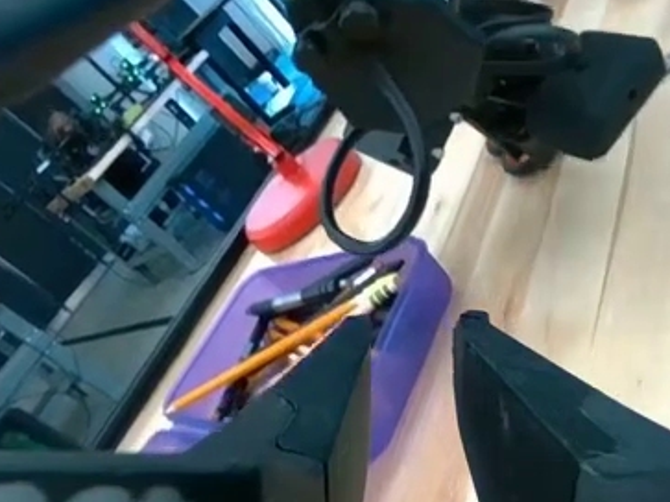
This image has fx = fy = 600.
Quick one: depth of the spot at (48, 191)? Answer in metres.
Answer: 3.616 metres.
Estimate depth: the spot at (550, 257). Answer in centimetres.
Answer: 32.6 centimetres.
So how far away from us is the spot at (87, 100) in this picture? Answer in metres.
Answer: 3.558 metres.
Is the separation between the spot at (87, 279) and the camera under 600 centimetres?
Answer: Yes.
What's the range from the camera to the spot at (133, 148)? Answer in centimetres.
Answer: 352.2 centimetres.
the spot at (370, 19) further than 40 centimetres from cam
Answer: No.
